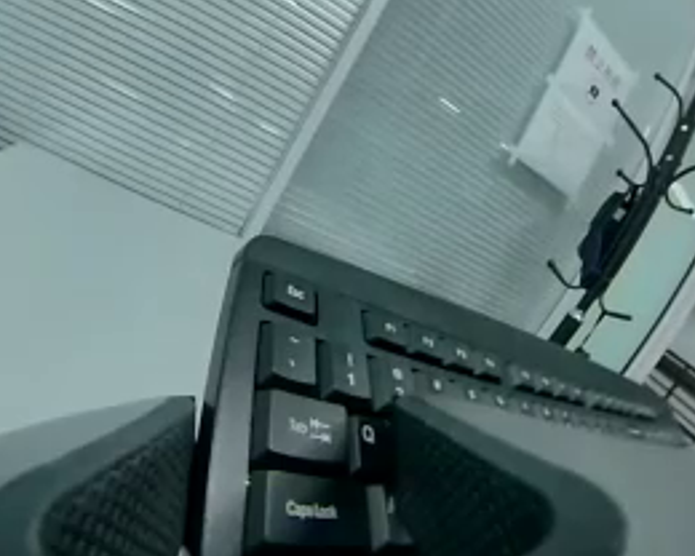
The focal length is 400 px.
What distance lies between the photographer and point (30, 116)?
62.0cm

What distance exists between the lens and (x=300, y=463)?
9.6 centimetres

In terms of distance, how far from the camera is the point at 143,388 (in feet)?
1.242

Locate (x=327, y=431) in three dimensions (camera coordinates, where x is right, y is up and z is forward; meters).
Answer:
(-0.005, -0.040, 0.103)

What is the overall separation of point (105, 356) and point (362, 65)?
756mm

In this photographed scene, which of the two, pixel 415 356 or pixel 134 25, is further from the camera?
pixel 134 25

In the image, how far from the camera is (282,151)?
83.5 cm

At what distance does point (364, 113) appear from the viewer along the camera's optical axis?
859mm

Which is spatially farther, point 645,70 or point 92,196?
point 645,70

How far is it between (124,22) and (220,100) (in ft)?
0.834

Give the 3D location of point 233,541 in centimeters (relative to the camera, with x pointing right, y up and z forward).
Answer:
(-2.3, -5.9, 8.1)

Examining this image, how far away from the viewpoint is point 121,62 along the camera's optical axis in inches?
25.03

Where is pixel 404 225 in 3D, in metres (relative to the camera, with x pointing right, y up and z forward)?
(0.150, 0.132, 1.035)

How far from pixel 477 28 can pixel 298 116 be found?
1.610ft

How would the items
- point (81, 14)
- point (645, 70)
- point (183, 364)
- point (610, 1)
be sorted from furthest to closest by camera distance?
point (645, 70), point (610, 1), point (81, 14), point (183, 364)

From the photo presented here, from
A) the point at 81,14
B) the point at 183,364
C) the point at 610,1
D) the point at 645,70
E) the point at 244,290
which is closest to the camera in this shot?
the point at 244,290

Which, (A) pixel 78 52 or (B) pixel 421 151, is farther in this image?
(B) pixel 421 151

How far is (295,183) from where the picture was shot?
89.1 cm

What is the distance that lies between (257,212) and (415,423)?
0.827 metres

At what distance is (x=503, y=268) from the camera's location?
3.972 ft

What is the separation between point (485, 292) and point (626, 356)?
113.2cm

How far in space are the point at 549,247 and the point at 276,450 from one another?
131.8cm

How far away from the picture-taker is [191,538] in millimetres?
82
